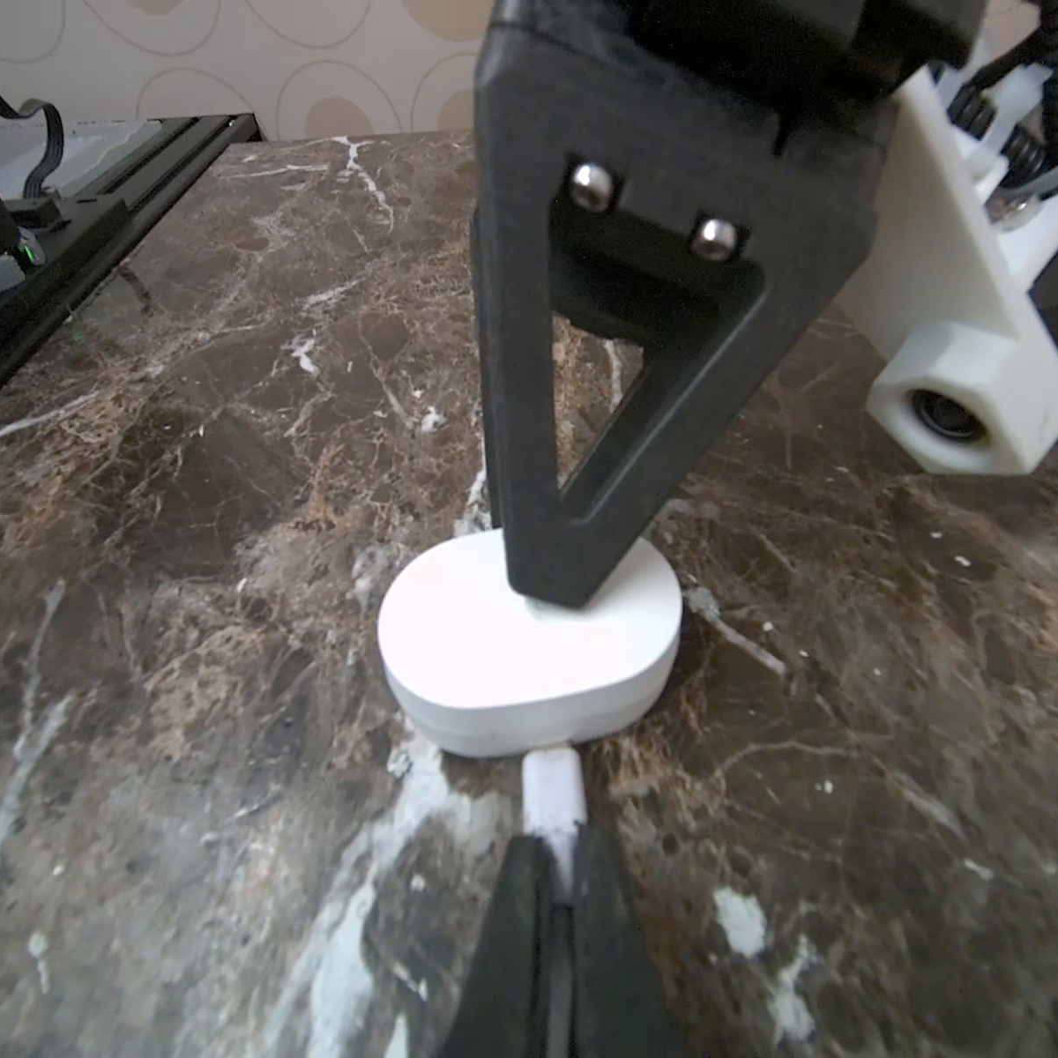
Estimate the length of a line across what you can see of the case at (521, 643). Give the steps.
True span ≈ 5.6 cm
Endpoints: (377, 643), (678, 643)
Span in pixels = 678 - 377 = 301 px
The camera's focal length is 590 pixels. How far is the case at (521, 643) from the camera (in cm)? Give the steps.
Depth = focal length × true span / span in pixels = 590 × 5.6 / 301 = 11.0 cm
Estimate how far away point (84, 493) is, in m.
0.179
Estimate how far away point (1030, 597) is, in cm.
14.5
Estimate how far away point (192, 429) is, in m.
0.199
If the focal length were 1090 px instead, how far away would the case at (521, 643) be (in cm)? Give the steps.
Depth = focal length × true span / span in pixels = 1090 × 5.6 / 301 = 20.3 cm
